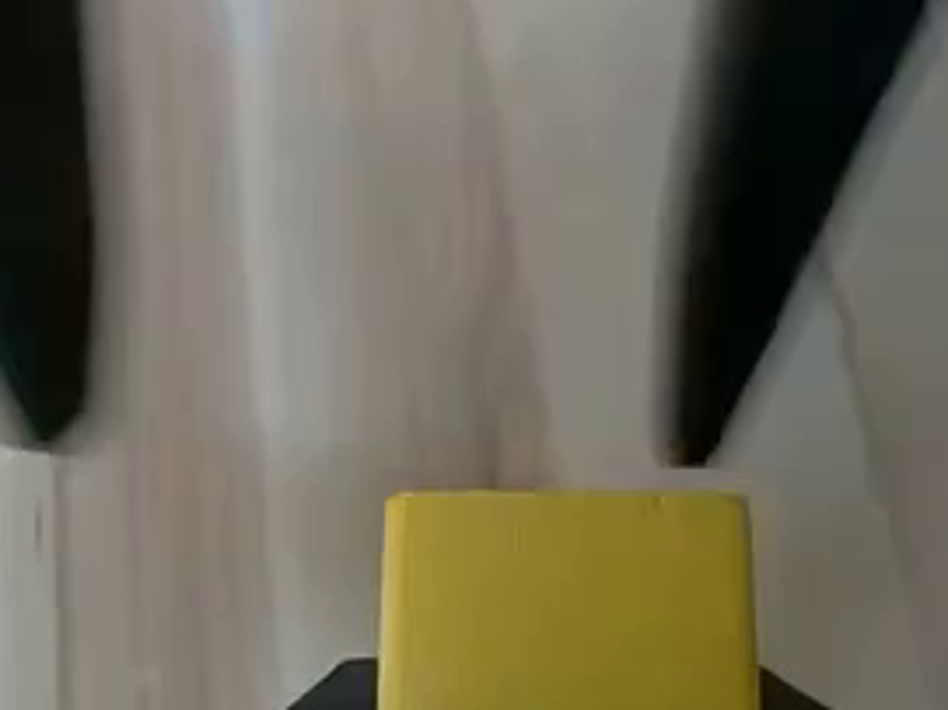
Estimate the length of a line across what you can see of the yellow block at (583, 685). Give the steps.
Real size ≈ 2.9 cm
Edge pixels: (379, 685), (757, 685)
Apparent size = 757 − 379 = 378 px
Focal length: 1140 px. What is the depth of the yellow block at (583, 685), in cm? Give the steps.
Distance = focal length × real size / apparent size = 1140 × 2.9 / 378 = 8.7 cm
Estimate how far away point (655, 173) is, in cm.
17.8
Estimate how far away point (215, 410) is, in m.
0.177
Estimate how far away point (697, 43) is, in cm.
18.6
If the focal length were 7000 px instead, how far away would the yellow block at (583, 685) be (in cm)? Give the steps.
Distance = focal length × real size / apparent size = 7000 × 2.9 / 378 = 53.7 cm
